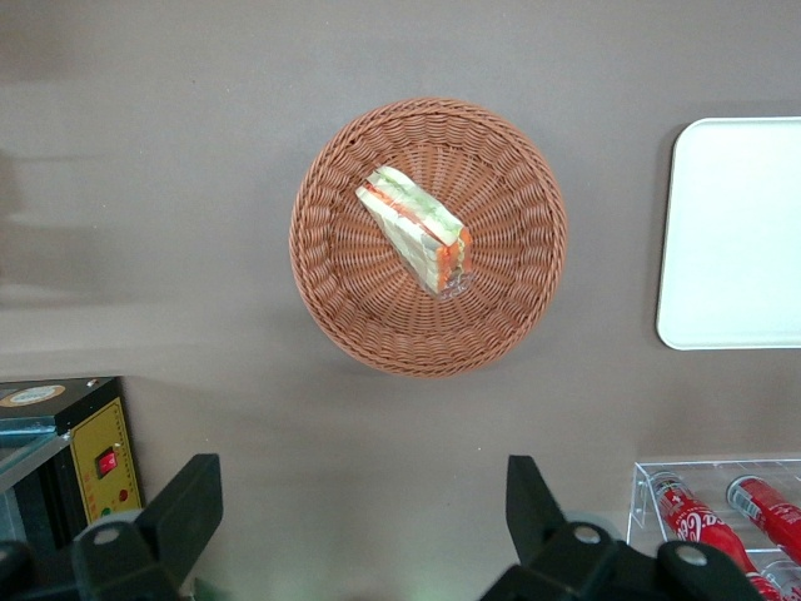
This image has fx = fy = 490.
Question: Teleop check: in the wrist view, should I jog up or down to line up with the basket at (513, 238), and how far?
Answer: Estimate: 2.5 in up.

Question: Forward distance along the approach axis, fingertips to the basket?
Answer: Around 16.0 in forward.

Question: gripper has to go right for the basket?
Answer: yes

